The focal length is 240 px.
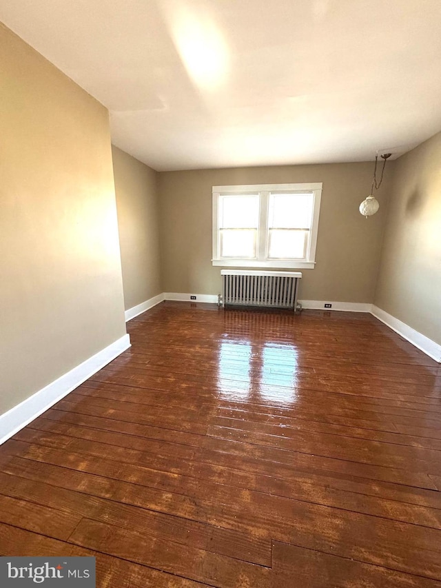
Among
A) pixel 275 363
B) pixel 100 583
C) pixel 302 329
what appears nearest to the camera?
pixel 100 583

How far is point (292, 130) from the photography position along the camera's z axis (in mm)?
2812

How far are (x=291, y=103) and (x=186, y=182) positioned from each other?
270 cm

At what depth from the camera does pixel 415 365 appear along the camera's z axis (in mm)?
2559

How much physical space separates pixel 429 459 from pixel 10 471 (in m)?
2.50

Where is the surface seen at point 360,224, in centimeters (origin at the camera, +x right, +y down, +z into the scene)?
(246, -123, 416)

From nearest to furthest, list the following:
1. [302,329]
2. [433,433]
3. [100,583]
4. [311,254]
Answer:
[100,583] < [433,433] < [302,329] < [311,254]

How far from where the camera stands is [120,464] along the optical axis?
140cm

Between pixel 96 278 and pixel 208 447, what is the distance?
5.98ft

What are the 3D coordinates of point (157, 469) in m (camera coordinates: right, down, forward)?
(-0.37, 1.02, 1.37)

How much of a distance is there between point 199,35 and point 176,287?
3960 mm

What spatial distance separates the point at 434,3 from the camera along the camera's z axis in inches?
51.6

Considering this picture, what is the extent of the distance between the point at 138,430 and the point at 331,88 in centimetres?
314

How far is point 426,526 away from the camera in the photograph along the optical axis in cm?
111

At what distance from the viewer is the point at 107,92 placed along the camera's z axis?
212 cm

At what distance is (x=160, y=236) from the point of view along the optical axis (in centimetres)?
488

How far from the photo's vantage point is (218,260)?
477cm

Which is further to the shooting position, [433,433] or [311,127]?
[311,127]

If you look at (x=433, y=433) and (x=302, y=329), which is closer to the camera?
(x=433, y=433)

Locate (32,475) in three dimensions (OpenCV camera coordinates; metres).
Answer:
(-1.06, 1.03, 1.34)

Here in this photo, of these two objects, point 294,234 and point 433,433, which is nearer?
point 433,433

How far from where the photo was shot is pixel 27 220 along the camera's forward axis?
1.66 m

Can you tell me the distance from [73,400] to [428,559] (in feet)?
7.64
